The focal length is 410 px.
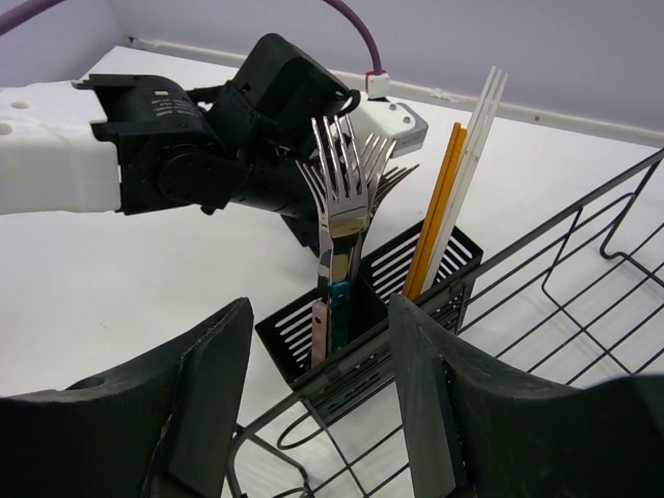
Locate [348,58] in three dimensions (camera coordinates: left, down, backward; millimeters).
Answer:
(-22, -306, -645)

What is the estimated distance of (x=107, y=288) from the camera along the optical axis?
1.583 ft

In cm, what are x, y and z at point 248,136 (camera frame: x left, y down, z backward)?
(5.4, -7.3, -25.9)

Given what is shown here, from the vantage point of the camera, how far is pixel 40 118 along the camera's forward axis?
0.674 feet

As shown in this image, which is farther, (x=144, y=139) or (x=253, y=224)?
(x=253, y=224)

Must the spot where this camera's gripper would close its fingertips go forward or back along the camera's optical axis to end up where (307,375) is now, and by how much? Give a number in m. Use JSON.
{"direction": "forward", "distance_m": 0.092}

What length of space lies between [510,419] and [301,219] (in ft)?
1.097

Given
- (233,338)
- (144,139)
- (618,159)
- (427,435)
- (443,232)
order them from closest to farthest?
(427,435) → (233,338) → (144,139) → (443,232) → (618,159)

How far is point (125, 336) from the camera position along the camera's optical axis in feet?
1.469

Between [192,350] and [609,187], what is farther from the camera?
[609,187]

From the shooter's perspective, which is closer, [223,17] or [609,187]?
[609,187]

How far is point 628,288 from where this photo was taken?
16.36 inches

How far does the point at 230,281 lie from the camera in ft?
1.544

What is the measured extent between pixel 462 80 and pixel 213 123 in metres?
0.453

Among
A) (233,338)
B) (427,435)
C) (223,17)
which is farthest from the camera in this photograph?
(223,17)

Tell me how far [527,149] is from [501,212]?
11.1 centimetres

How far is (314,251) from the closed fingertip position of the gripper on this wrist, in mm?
257

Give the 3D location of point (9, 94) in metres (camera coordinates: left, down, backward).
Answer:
(0.171, -0.083, -0.213)

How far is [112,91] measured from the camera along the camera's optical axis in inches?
9.51

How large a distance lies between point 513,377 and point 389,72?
2.098 ft

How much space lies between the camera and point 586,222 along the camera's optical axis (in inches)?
17.87

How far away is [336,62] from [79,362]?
1.821 ft

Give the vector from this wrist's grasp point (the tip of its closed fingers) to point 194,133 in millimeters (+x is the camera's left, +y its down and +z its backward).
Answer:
(75, -87, -84)

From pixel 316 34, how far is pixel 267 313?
44.8 cm

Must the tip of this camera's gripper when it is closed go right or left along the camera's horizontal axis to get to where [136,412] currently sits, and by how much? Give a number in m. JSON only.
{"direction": "left", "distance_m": 0.025}

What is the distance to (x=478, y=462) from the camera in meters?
0.061

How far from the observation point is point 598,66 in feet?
1.656
